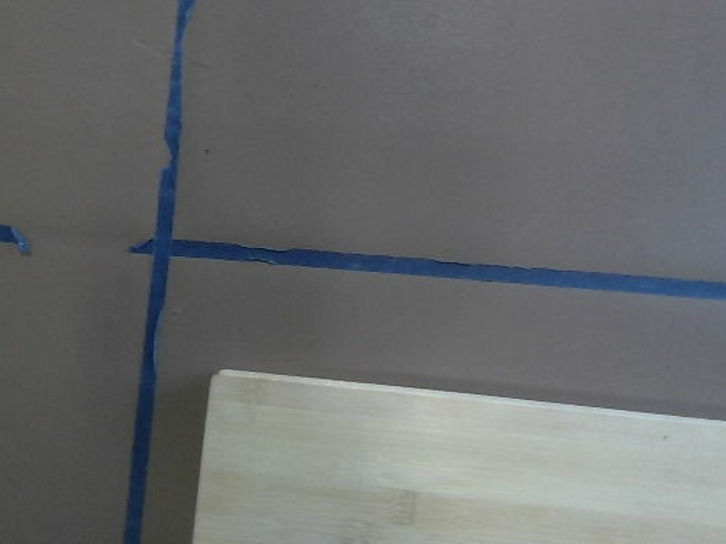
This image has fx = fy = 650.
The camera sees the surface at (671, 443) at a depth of 0.366 m.
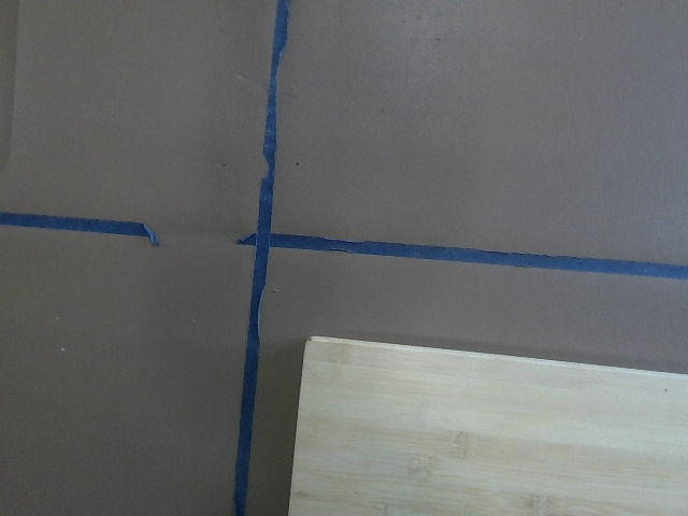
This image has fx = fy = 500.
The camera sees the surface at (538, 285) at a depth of 0.363 m.
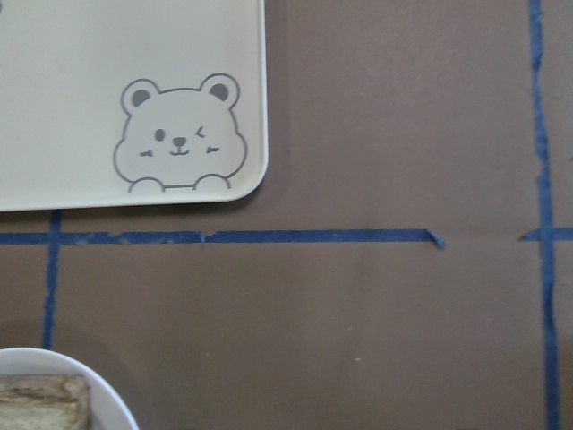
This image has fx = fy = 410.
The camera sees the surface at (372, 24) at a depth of 0.349 m.
